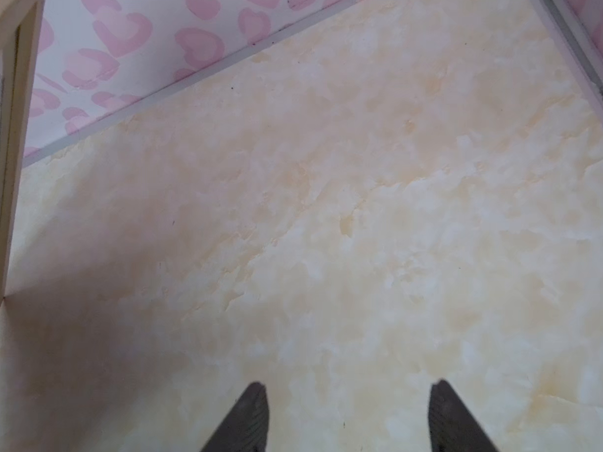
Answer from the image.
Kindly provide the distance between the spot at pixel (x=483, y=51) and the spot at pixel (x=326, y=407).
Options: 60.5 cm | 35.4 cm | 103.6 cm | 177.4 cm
35.4 cm
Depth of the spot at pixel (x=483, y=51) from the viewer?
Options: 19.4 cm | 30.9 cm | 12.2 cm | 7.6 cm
30.9 cm
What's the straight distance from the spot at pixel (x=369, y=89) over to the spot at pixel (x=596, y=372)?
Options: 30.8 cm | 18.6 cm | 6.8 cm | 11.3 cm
30.8 cm
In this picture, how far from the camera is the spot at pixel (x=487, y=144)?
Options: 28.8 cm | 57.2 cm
28.8 cm
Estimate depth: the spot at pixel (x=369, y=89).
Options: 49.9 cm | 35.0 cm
35.0 cm
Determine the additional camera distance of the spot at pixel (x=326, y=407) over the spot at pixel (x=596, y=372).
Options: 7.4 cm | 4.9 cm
7.4 cm
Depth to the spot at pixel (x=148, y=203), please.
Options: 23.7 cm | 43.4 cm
43.4 cm
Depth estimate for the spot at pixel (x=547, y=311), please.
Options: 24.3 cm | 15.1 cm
24.3 cm
